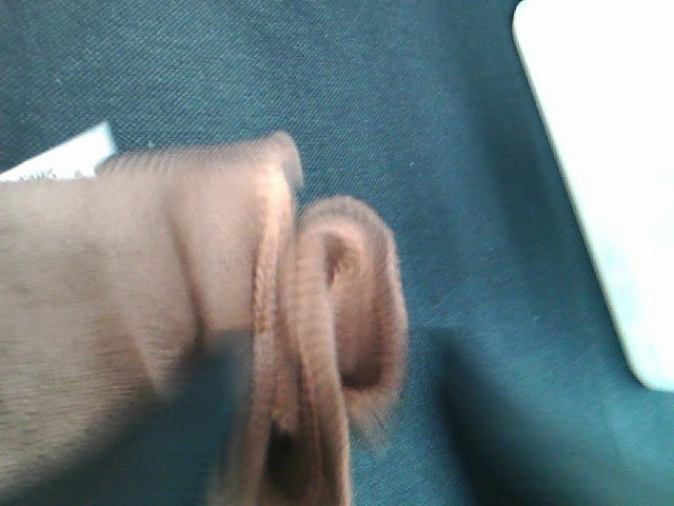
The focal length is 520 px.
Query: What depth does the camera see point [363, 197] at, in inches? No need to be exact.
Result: Close to 11 inches.
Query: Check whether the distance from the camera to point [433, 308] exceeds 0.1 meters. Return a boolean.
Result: true
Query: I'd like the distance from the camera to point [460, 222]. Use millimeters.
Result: Close to 307 millimeters.
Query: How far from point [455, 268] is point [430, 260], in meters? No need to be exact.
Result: roughly 0.02 meters
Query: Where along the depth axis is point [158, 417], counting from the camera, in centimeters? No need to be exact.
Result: It's 9 centimeters away.
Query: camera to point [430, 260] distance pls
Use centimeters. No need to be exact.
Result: I'd estimate 29 centimeters.
